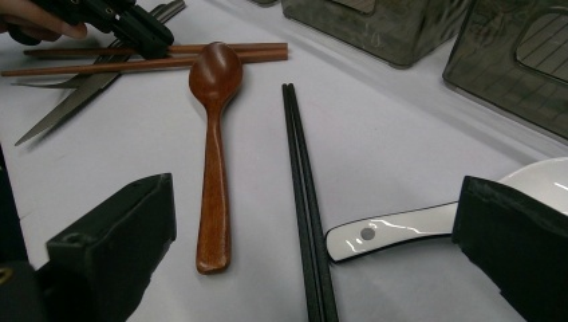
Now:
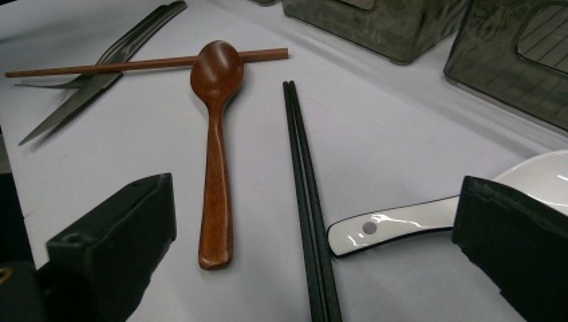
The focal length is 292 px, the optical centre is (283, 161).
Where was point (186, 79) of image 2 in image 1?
[185, 80]
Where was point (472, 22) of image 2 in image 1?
[471, 27]
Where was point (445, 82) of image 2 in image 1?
[444, 87]
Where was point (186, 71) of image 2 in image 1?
[185, 72]
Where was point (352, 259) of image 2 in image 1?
[351, 265]
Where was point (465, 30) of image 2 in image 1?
[464, 35]
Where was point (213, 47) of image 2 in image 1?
[212, 48]
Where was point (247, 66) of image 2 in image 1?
[246, 67]
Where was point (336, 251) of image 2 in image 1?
[335, 256]
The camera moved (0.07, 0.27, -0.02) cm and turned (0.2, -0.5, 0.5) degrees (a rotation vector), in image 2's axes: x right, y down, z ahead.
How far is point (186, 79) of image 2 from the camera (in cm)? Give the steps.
In image 1: (185, 80)
Lens distortion: small
Corrected for the turn = (185, 80) rotated by (-0.2, 0.5, -0.5) degrees = (187, 82)
Shift in y = 82 - 79 = 3 px, too small to triangulate
Depth ≈ 24.2 cm
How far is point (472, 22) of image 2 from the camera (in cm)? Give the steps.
In image 1: (471, 27)
Lens distortion: small
Corrected for the turn = (471, 27) rotated by (-0.2, 0.5, -0.5) degrees = (473, 26)
Shift in y = 26 - 22 = 4 px, too small to triangulate
Depth ≈ 17.1 cm
